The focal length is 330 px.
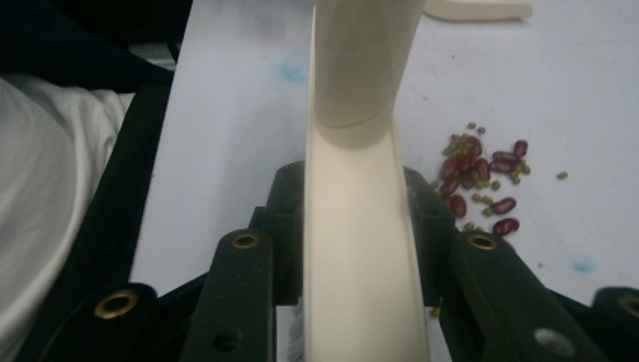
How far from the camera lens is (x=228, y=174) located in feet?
0.632

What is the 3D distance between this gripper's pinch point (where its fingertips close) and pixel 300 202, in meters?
0.028

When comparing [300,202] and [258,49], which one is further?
[258,49]

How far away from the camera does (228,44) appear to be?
26.8 centimetres

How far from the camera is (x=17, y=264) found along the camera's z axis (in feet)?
0.522

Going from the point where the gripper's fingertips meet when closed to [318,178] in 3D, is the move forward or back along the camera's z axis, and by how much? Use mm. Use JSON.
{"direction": "back", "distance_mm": 20}

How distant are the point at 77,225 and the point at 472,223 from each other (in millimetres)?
224

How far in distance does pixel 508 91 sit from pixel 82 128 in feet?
1.037

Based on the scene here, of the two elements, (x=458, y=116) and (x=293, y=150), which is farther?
(x=458, y=116)

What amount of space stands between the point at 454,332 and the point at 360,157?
50 millimetres

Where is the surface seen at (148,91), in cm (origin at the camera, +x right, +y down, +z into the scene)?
(-16.3, -8.5, 31.1)

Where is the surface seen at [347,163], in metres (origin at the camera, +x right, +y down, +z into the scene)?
(0.008, -0.005, 0.095)

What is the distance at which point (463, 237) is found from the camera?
7.3cm

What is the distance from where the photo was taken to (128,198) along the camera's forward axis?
0.684 ft

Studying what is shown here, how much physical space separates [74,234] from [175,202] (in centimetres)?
6.4

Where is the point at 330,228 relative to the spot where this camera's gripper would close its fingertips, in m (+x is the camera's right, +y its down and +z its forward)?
(-0.006, 0.006, -0.029)

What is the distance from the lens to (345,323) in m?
0.071

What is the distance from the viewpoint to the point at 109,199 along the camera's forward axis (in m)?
0.205

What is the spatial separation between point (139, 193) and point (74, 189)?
0.118ft

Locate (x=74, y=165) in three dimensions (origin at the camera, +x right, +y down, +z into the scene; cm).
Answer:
(-15.8, -1.0, 21.0)

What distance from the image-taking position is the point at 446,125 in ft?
0.730

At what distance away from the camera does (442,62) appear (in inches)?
10.43

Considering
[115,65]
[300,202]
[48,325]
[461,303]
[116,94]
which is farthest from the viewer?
[115,65]

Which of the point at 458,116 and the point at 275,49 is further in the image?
the point at 275,49

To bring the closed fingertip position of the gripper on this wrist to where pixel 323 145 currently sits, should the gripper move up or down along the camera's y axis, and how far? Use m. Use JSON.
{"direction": "up", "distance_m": 0.017}

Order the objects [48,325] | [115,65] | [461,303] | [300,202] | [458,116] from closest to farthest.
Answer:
[461,303] < [300,202] < [48,325] < [458,116] < [115,65]

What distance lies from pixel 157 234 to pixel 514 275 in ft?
0.531
